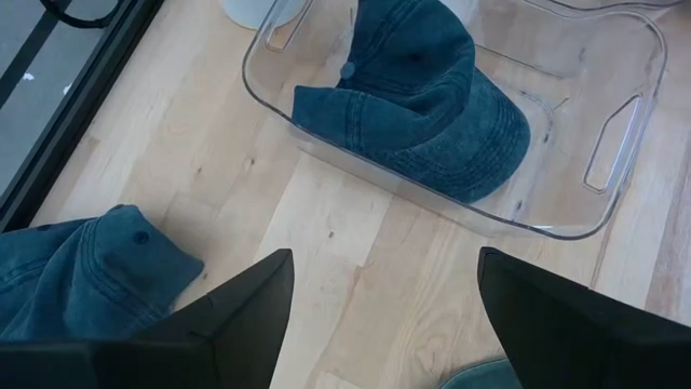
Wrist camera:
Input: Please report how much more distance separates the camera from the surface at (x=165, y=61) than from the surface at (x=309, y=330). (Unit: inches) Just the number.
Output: 2.0
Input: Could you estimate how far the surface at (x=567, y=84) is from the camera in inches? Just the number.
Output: 13.3
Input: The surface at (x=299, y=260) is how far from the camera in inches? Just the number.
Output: 12.2
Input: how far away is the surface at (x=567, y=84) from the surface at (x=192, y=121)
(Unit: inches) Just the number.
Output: 14.4
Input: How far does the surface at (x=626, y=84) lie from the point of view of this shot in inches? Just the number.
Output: 13.3
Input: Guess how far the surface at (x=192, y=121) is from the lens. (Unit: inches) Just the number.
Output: 13.3
